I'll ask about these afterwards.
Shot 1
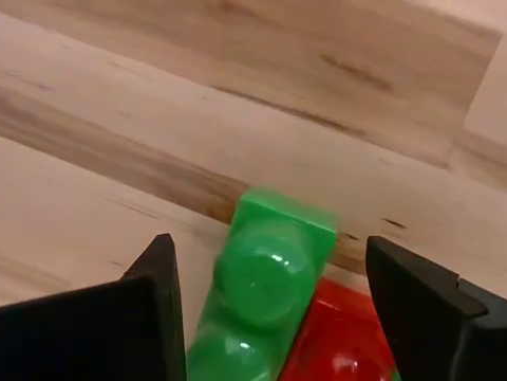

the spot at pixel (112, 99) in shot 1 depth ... 5.0 inches.
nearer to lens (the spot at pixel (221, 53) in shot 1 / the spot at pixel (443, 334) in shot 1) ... The spot at pixel (443, 334) in shot 1.
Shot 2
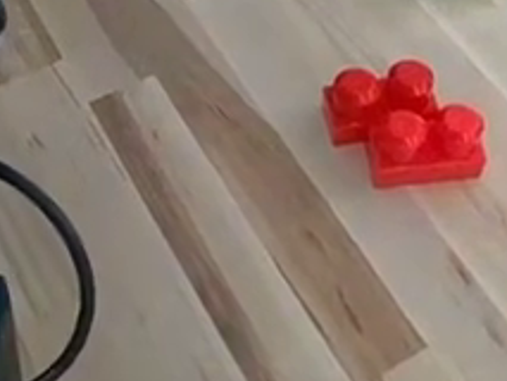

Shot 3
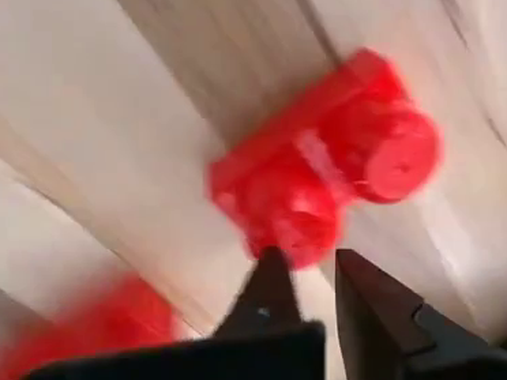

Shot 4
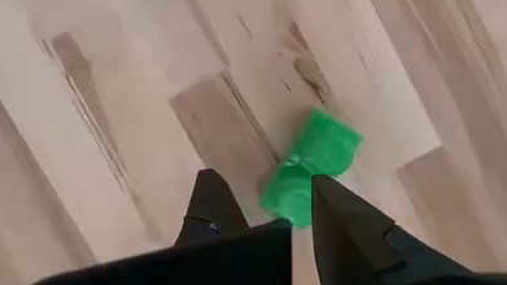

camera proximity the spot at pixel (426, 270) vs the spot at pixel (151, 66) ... The spot at pixel (426, 270).
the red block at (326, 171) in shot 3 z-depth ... 5.0 inches.
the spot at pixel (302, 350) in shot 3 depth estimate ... 1.7 inches.
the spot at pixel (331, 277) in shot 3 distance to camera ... 6.7 inches.
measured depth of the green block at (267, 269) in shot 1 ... 3.4 inches.
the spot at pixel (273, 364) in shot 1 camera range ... 3.7 inches.
